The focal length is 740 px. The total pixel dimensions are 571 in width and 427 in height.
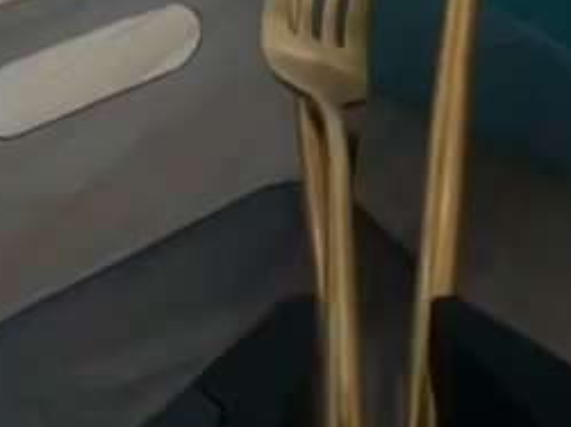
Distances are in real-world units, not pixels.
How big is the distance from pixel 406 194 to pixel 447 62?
0.089 metres

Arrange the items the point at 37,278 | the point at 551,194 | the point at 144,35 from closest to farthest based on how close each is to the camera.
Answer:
the point at 37,278, the point at 551,194, the point at 144,35

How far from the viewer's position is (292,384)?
0.248ft

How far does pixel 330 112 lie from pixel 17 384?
0.105 metres

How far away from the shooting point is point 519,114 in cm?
22.0

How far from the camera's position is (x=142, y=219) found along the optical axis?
221 mm

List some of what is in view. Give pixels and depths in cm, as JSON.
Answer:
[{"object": "gold fork", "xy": [324, 44], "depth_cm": 15.2}]

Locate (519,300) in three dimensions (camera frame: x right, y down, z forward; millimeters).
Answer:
(65, 24, 201)

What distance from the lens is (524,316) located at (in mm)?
197

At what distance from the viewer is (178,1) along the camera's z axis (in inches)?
11.84

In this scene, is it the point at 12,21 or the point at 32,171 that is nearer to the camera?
the point at 32,171

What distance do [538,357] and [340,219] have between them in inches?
2.30

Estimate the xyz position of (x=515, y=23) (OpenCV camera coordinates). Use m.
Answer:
(0.062, -0.051, 0.194)

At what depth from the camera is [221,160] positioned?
0.238 m

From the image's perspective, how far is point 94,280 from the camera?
20.6cm

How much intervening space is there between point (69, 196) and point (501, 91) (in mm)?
134

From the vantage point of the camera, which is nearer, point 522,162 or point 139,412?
point 139,412

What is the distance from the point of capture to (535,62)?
20.0 cm
